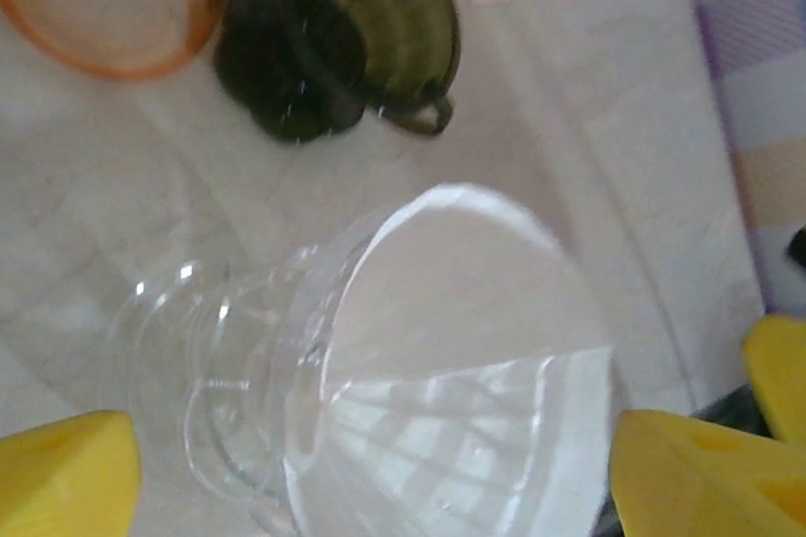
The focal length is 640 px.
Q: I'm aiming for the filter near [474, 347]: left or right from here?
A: Right
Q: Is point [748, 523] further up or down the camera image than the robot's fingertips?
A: Down
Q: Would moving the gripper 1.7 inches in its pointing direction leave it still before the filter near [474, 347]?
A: Yes
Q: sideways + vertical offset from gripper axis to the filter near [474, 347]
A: 1.3 inches right / 2.1 inches down
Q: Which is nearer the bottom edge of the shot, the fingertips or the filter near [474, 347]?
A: The fingertips
